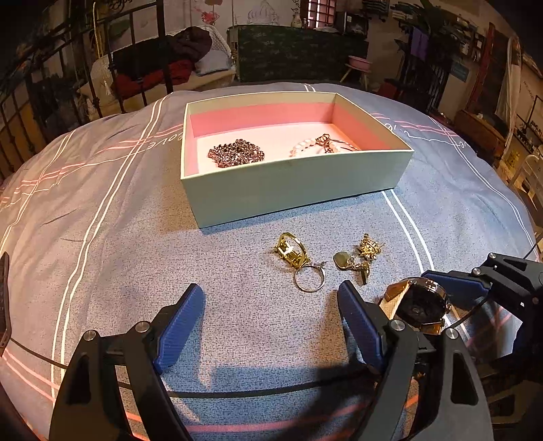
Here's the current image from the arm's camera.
Assess if point (221, 59) is at a larger distance from the camera than point (140, 263). Answer: Yes.
Estimate depth: point (309, 403). Answer: 7.9 cm.
Estimate the real-world distance between point (309, 403) and point (221, 59). Answer: 168.0 cm.
depth check: point (382, 114) vs point (413, 172), which is farther Answer: Point (382, 114).
How far into the scene is point (313, 130), counting from the camera? Answer: 25.1 cm.
What's the depth of point (225, 120) in this frame? Answer: 22.9 cm.
